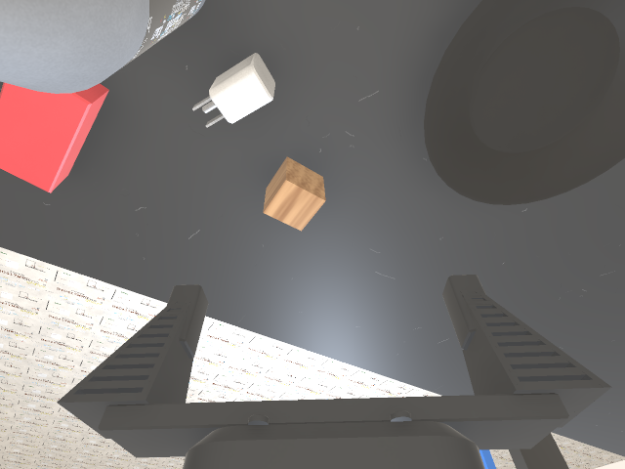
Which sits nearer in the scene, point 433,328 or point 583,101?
point 583,101

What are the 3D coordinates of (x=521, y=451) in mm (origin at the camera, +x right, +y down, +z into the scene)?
(861, 893, 1408)

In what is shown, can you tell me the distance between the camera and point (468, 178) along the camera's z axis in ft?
0.869

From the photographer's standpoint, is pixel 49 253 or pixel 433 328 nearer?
pixel 49 253

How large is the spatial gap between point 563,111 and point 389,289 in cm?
21.8

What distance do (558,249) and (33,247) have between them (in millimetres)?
505

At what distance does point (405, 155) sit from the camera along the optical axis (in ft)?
0.883

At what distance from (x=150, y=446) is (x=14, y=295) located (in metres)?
1.821

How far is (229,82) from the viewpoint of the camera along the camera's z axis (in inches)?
7.81

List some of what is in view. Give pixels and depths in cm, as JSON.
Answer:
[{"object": "block", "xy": [294, 194], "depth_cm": 24.9}, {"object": "plate", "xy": [529, 100], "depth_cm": 24.0}, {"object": "plug", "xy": [239, 90], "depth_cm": 20.0}]

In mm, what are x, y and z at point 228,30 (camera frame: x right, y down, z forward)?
(-52, -125, 210)

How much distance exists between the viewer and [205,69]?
0.735ft

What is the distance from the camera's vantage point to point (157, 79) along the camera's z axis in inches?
8.93

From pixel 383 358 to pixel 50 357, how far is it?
1.981 m

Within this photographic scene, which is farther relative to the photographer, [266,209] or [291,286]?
[291,286]

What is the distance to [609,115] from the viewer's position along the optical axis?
244mm

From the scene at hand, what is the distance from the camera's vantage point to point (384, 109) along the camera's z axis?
24.5cm

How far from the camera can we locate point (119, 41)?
0.334ft
